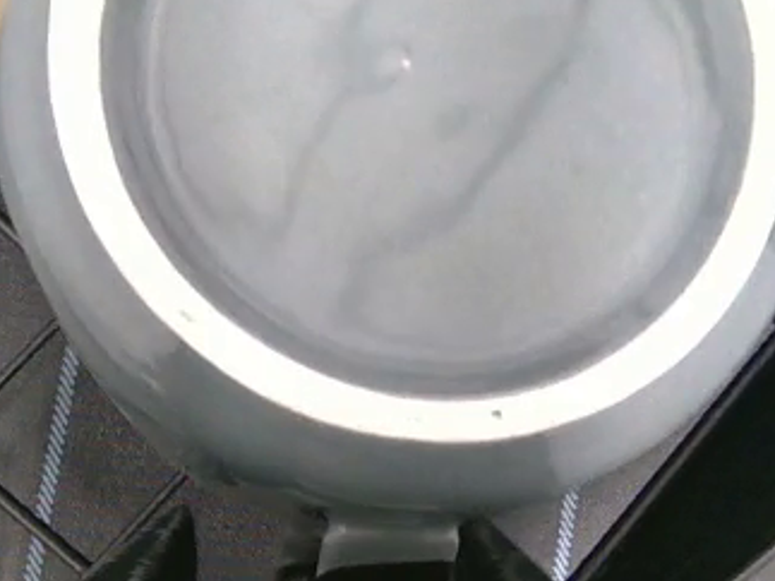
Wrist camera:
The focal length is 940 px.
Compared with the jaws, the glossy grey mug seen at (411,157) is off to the right.
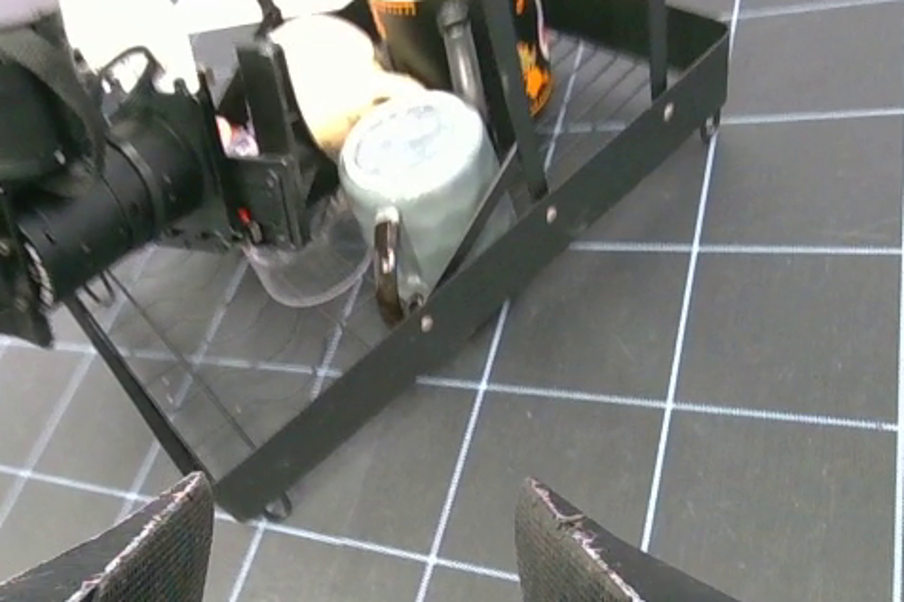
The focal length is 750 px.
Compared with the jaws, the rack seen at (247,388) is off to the left.
